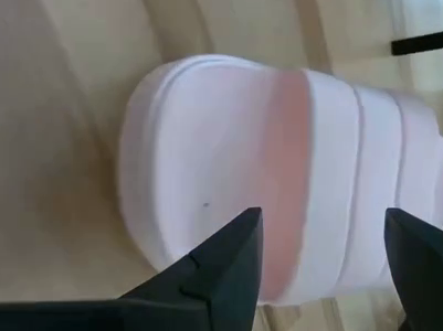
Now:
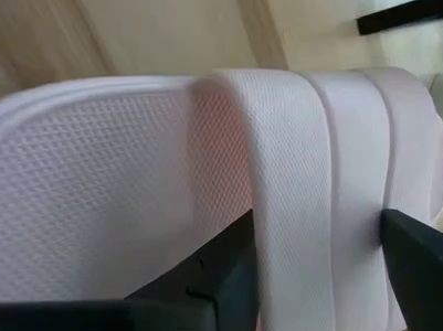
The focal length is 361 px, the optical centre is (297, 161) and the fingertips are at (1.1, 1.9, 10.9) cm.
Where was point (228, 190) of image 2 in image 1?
[288, 163]
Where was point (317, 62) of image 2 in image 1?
[355, 73]
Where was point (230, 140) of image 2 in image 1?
[296, 123]
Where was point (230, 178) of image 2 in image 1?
[291, 154]
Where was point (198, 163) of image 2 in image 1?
[275, 138]
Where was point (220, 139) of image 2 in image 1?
[290, 122]
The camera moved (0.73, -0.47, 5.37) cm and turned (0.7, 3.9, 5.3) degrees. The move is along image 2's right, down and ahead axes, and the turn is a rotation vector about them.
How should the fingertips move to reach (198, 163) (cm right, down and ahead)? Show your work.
In image 1: (275, 138)
Lens distortion: small
Without the rotation = (275, 138) rotated by (-0.7, -3.9, -5.3) degrees = (248, 146)
Shift in x = 248 − 198 = 50 px
Pixels from centre = 248 − 297 = -49 px
Depth = (focal length × move right − pixels from centre × move ahead) / shift = (361 × 0.73 − (-49) × 5.37) / 50 = (263.53 − (-263.13)) / 50 = 526.66 / 50 = 10.5 cm
Right of the camera = (x − centre x) × depth / focal length = (198 − 297) × 10.5 / 361 = -2.9 cm
Down from the camera = (y − centre y) × depth / focal length = (163 − 161) × 10.5 / 361 = 0.1 cm
Offset = (right, down, depth) − fingertips = (-2.9, 0.1, 10.5) − (1.1, 1.9, 10.9) = (-4.0, -1.8, -0.4) cm
Between the fingers? no
